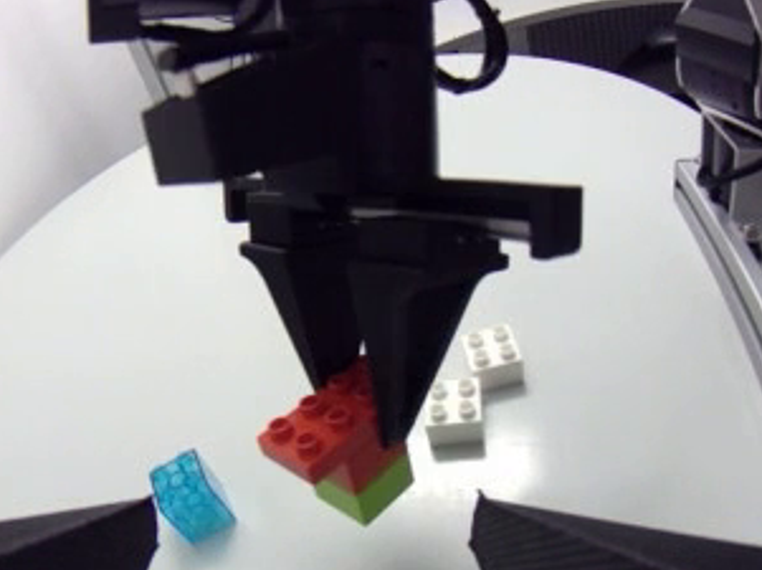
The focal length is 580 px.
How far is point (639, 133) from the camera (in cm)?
48.0
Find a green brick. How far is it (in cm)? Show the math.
Position in the image: (363, 505)
Endpoints: (334, 506), (411, 479)
Apparent span = √((411 - 334)² + (506 - 479)²) = 82 px
Physical span ≈ 3.5 cm
Distance = focal length · physical span / apparent span = 580 · 3.5 / 82 = 24.8 cm
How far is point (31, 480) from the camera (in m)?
0.41
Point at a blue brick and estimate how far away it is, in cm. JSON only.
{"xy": [188, 490], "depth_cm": 30.2}
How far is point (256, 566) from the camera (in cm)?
29.8
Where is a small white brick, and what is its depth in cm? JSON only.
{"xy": [492, 350], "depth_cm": 32.7}
